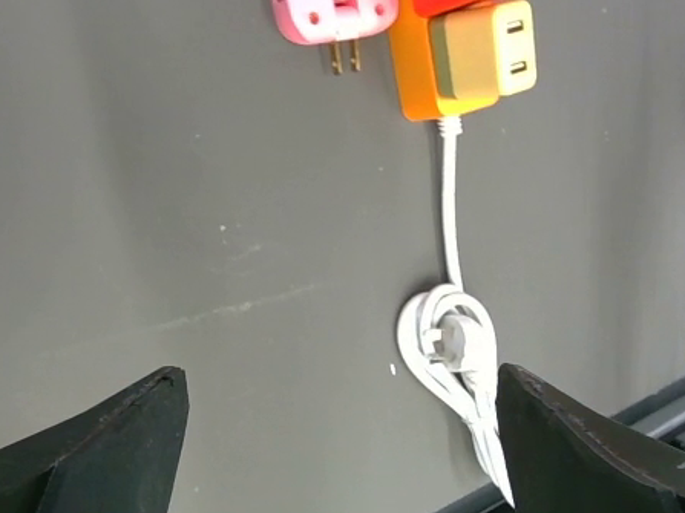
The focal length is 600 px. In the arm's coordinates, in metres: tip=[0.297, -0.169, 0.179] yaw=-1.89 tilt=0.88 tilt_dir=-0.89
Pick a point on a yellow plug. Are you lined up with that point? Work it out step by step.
Yellow plug: pixel (483, 49)
Going straight down, the gripper lands at: (157, 298)
Gap right in the picture ≈ 0.136 m
Gap up in the picture ≈ 0.112 m
Picture right, in the arm's axes = (cos(yaw), sin(yaw)) = (cos(-1.89), sin(-1.89)) = (-0.314, -0.949)
Picture up, in the arm's axes = (-sin(yaw), cos(yaw)) = (0.949, -0.314)
Move = gap right × picture right + gap up × picture up = 0.136 × (-0.314, -0.949) + 0.112 × (0.949, -0.314) = (0.064, -0.164) m
New position = tip + move = (0.297, -0.169) + (0.064, -0.164) = (0.361, -0.333) m
Distance to move = √(0.064² + (-0.164)²) = 0.176 m
Lined up (within 0.02 m)? 0.176 ≥ 0.02, so no
